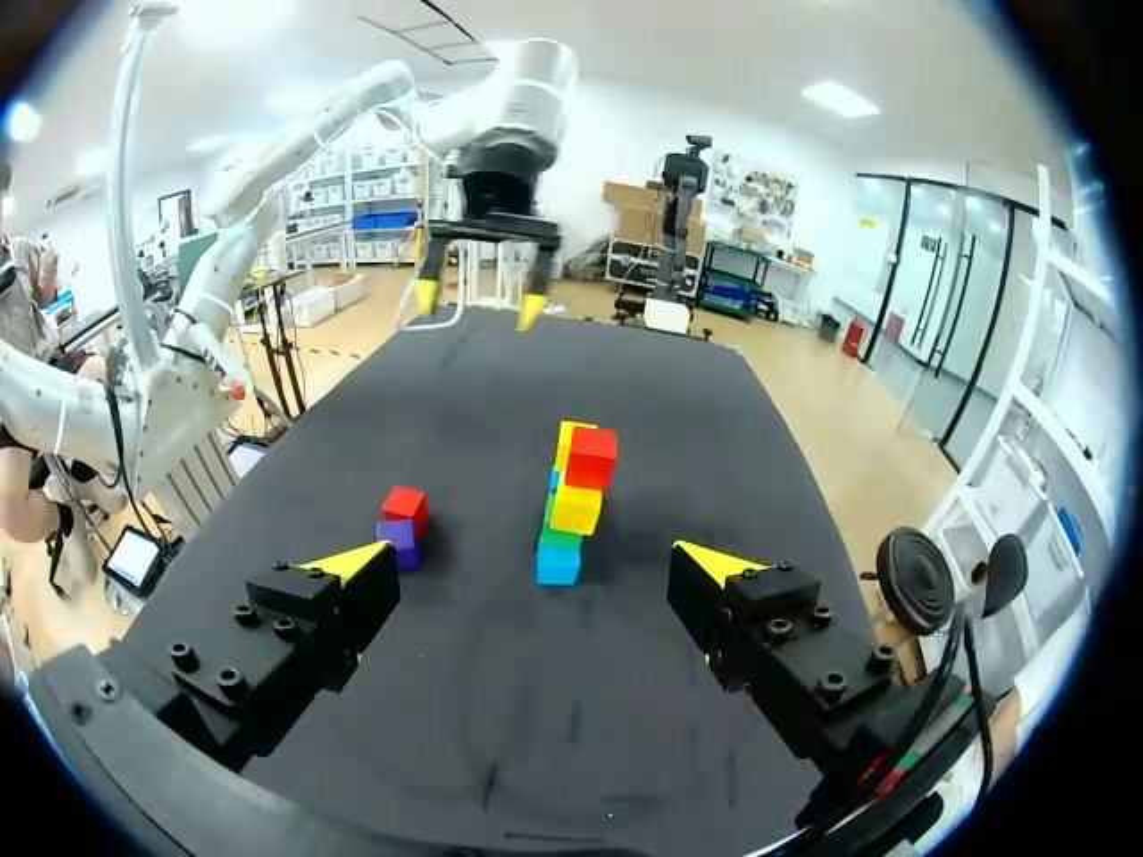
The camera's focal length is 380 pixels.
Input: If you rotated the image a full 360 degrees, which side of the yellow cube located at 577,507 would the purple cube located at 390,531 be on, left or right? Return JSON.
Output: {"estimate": "left"}
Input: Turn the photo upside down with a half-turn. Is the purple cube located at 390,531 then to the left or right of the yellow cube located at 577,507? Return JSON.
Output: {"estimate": "right"}
